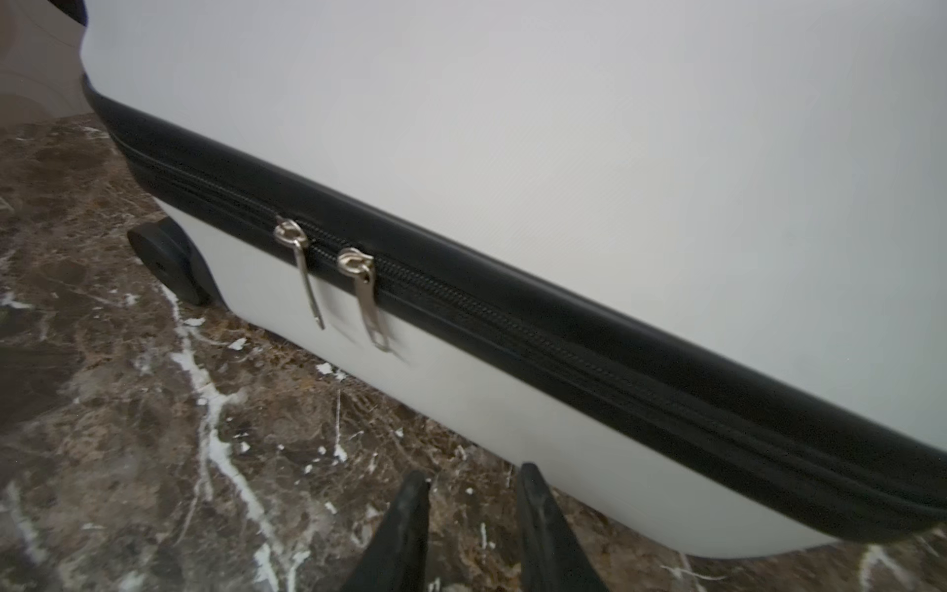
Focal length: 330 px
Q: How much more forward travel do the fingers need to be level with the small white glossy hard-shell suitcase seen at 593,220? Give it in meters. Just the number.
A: 0.019
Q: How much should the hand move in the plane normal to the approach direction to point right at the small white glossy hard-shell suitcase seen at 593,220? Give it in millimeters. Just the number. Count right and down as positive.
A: 29, -66
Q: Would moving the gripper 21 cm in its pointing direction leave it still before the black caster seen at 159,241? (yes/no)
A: No
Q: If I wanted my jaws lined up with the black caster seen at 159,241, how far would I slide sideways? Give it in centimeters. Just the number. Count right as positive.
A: -19.4
